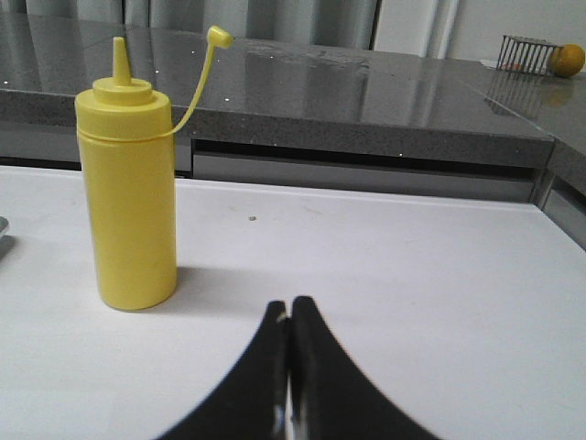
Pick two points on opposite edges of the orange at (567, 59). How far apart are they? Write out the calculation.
Physical size ≈ 7.2 cm
Opposite edges: (556, 48), (579, 71)
Size in pixels = sqrt((579 - 556)^2 + (71 - 48)^2) = 33 px
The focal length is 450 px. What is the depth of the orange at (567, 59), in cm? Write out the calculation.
Distance = focal length * physical size / size in pixels = 450 * 7.2 / 33 = 98.2 cm
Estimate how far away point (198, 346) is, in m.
0.338
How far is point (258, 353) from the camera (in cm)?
9.0
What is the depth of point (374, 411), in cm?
7.0
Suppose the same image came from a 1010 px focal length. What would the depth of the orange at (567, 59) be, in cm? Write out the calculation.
Distance = focal length * physical size / size in pixels = 1010 * 7.2 / 33 = 220.4 cm
